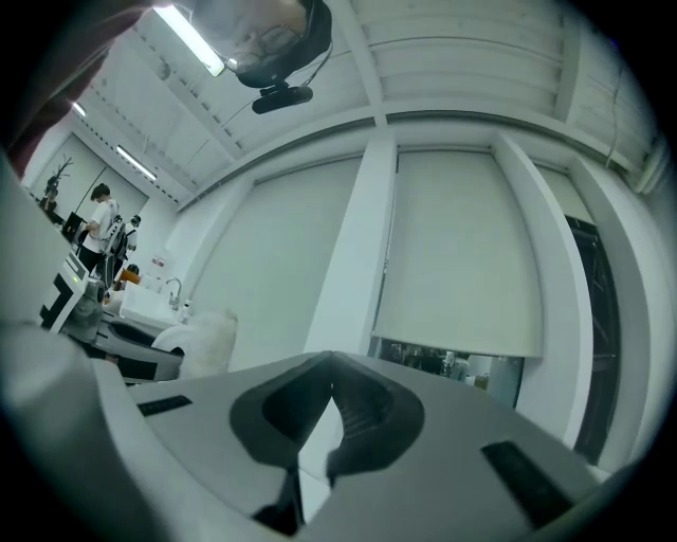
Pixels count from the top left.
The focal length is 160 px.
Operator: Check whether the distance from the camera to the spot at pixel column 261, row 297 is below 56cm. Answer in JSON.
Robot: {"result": false}
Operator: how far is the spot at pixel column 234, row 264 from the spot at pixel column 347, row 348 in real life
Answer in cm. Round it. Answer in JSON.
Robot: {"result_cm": 123}
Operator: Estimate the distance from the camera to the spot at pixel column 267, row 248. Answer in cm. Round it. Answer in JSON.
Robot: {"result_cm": 115}
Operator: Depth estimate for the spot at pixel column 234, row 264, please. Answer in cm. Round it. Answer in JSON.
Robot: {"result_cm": 125}
